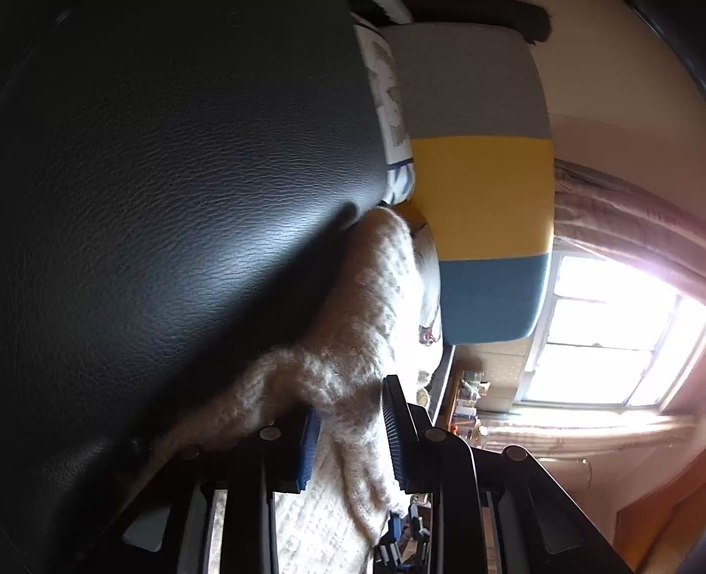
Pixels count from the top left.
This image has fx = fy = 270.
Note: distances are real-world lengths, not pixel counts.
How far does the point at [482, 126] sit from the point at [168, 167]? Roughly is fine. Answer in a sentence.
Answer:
distance from the point at [168, 167] to the point at [482, 126] is roughly 75 centimetres
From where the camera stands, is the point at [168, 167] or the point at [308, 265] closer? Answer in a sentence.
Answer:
Out of the point at [168, 167] and the point at [308, 265], closest to the camera is the point at [168, 167].
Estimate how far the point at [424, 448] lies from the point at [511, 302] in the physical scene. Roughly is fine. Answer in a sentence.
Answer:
Taking depth into account, the point at [511, 302] and the point at [424, 448] are 92 centimetres apart.
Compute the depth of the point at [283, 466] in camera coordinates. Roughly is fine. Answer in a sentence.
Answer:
The camera is separated from the point at [283, 466] by 7 centimetres.
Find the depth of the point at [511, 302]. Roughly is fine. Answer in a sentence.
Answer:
The point at [511, 302] appears at a camera distance of 83 centimetres.
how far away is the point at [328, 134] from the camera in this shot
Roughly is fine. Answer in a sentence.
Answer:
The distance between the lens and the point at [328, 134] is 13 centimetres.
